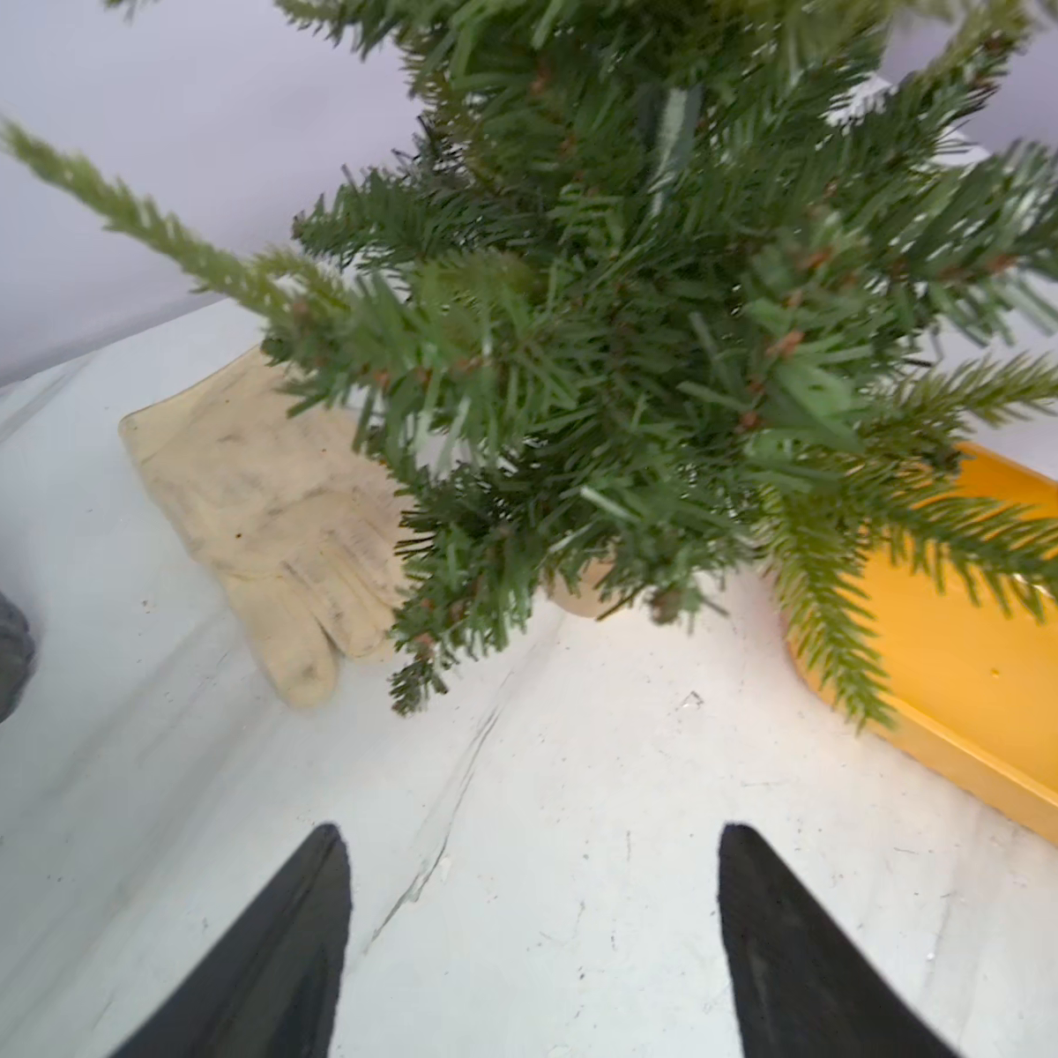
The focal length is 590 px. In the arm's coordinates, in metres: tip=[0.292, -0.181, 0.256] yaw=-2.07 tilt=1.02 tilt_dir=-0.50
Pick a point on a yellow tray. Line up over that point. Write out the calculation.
Yellow tray: pixel (1022, 699)
Where the gripper would land: (541, 894)
Offset right in the image ≈ 0.276 m
Offset up in the image ≈ 0.090 m
Image right, in the arm's axes = (cos(yaw), sin(yaw)) = (cos(-2.07), sin(-2.07)) = (-0.479, -0.878)
Image up, in the arm's axes = (-sin(yaw), cos(yaw)) = (0.878, -0.479)
Move = offset right × image right + offset up × image up = 0.276 × (-0.479, -0.878) + 0.090 × (0.878, -0.479) = (-0.053, -0.285) m
Target = tip + move = (0.292, -0.181) + (-0.053, -0.285) = (0.239, -0.466) m
Length of the move = √((-0.053)² + (-0.285)²) = 0.290 m
Lined up already (within 0.02 m)? 0.290 ≥ 0.02, so no
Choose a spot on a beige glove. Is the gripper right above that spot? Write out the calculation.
Beige glove: pixel (281, 509)
Where the gripper would land: (541, 894)
Offset right in the image ≈ -0.171 m
Offset up in the image ≈ 0.204 m
Image right, in the arm's axes = (cos(yaw), sin(yaw)) = (cos(-2.07), sin(-2.07)) = (-0.479, -0.878)
Image up, in the arm's axes = (-sin(yaw), cos(yaw)) = (0.878, -0.479)
Move = offset right × image right + offset up × image up = -0.171 × (-0.479, -0.878) + 0.204 × (0.878, -0.479) = (0.261, 0.052) m
Target = tip + move = (0.292, -0.181) + (0.261, 0.052) = (0.553, -0.129) m
Length of the move = √(0.261² + 0.052²) = 0.266 m
Lined up (within 0.02 m)? 0.266 ≥ 0.02, so no
